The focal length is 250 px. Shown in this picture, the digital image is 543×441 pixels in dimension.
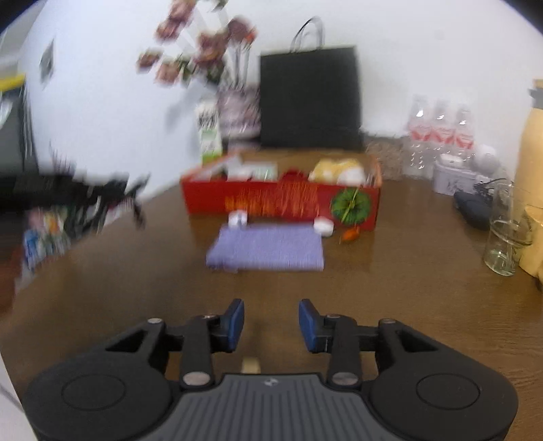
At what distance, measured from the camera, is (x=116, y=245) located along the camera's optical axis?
0.371 meters

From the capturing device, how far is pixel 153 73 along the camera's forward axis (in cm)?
74.1

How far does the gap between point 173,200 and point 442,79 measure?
73.2cm

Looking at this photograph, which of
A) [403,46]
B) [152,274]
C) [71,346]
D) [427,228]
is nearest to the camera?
[71,346]

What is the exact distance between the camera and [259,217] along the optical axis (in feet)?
1.296

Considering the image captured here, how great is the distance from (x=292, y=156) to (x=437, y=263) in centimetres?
38.9

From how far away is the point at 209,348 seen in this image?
0.235 ft

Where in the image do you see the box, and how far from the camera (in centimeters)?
(282,200), 36.5 centimeters

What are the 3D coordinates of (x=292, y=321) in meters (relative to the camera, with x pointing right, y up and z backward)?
(0.018, -0.069, -0.223)

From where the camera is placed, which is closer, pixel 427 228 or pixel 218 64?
pixel 427 228

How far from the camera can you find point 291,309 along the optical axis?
0.235 metres

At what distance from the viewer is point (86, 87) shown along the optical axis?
901mm

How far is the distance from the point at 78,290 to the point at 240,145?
1.776 ft

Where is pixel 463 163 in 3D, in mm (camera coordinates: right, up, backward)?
(436, 185, -433)

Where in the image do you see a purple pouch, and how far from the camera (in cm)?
[268, 249], 31.9 cm

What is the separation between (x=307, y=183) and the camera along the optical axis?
337 millimetres

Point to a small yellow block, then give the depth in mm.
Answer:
(251, 365), 185 mm

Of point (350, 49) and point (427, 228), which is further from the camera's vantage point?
point (350, 49)

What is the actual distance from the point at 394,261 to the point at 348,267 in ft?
0.207

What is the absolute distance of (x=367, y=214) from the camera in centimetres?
33.2
